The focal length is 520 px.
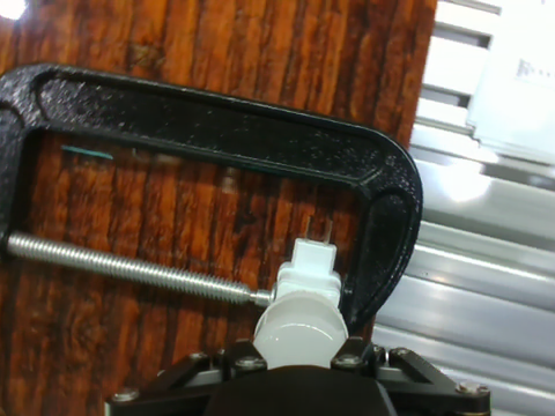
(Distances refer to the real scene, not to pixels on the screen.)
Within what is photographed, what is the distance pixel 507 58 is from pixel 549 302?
168mm

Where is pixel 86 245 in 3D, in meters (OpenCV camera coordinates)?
(-0.131, 0.026, 0.368)

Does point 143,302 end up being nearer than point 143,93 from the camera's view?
No

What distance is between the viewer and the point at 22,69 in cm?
34.6

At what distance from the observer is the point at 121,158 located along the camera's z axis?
35.9 centimetres

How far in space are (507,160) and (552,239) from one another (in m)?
0.063

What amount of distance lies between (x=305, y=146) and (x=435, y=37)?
110 mm

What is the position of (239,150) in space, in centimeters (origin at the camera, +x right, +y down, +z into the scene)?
(-2.4, -3.7, 34.3)

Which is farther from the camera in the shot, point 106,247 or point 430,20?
point 106,247

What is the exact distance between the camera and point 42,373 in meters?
0.383

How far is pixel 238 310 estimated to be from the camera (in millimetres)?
366

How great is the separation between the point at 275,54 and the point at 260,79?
1.9cm

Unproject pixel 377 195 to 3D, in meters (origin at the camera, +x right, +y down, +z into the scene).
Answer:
(0.065, -0.008, 0.337)

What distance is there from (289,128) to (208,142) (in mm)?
54

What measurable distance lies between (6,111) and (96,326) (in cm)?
15.5

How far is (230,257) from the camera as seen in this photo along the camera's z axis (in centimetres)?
36.2

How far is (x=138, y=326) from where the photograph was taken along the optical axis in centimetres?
37.3

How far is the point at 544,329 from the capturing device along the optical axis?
0.355 metres

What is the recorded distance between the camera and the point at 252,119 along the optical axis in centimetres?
34.0

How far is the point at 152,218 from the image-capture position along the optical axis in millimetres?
363

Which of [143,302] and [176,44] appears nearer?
[176,44]
